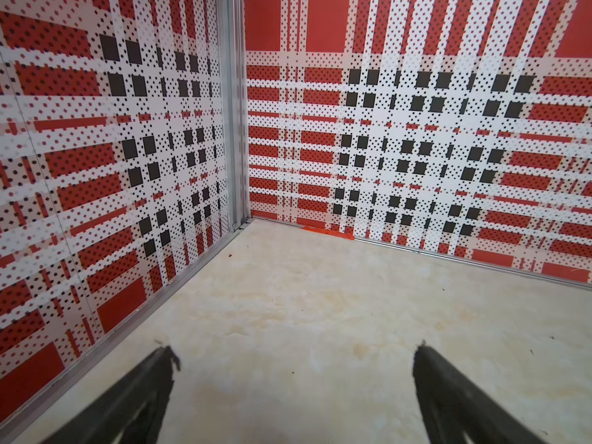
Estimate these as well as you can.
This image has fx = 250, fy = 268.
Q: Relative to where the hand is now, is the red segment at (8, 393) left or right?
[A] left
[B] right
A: A
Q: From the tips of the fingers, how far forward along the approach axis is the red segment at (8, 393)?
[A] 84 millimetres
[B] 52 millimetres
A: A
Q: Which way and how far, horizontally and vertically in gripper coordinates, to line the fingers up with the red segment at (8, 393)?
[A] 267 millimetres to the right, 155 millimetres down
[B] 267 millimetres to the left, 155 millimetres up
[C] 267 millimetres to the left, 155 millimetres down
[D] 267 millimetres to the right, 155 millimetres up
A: C
